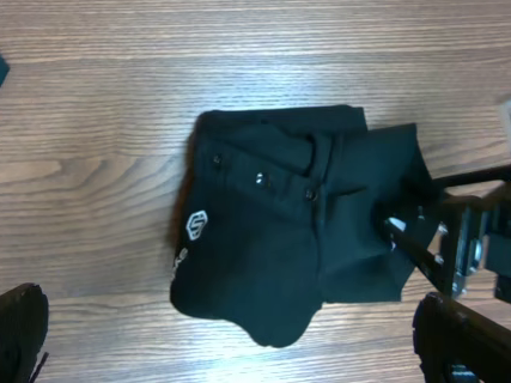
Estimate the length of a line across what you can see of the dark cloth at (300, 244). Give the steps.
Actual span ≈ 21.2 cm
Edge pixels: (284, 344), (323, 108)
Span in pixels = sqrt((323 - 284)^2 + (344 - 108)^2) = 239 px
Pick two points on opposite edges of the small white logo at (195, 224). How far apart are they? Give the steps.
Actual span ≈ 2.4 cm
Edge pixels: (189, 237), (202, 211)
Span in pixels = sqrt((202 - 189)^2 + (237 - 211)^2) = 29 px
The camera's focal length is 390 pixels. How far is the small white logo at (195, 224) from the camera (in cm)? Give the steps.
Distance = focal length * actual span / span in pixels = 390 * 2.4 / 29 = 32.3 cm
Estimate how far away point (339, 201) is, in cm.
29.2
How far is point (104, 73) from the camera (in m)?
0.347
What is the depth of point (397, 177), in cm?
31.6
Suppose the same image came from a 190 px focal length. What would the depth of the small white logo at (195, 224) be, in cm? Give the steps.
Distance = focal length * actual span / span in pixels = 190 * 2.4 / 29 = 15.7 cm
